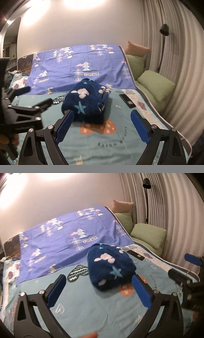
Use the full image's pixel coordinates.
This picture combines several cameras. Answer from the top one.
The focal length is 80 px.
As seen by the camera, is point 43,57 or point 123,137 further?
point 43,57

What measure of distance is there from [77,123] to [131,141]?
23.4 centimetres

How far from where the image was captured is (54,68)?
0.846 metres

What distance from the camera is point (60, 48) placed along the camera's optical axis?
1011mm

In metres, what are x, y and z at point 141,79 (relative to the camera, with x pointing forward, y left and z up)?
(1.028, -0.572, 0.131)

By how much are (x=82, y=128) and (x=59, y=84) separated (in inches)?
22.72

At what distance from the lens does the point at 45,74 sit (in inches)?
30.93

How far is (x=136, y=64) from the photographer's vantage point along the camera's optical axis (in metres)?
1.102

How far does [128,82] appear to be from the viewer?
876mm

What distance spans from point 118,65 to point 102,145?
931 mm

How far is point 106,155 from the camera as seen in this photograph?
0.190 meters

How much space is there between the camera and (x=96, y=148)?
0.209 metres

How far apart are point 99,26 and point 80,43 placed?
43.0 cm

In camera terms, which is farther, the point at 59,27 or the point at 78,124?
the point at 59,27

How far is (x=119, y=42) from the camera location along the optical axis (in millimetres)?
1167

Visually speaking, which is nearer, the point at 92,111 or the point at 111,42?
the point at 92,111

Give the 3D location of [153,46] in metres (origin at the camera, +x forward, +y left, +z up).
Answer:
(0.961, -0.841, 0.694)
